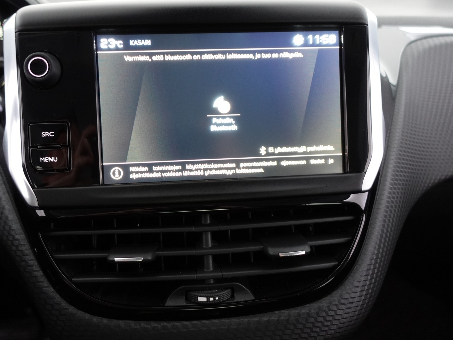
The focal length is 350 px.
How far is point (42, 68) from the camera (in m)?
0.20
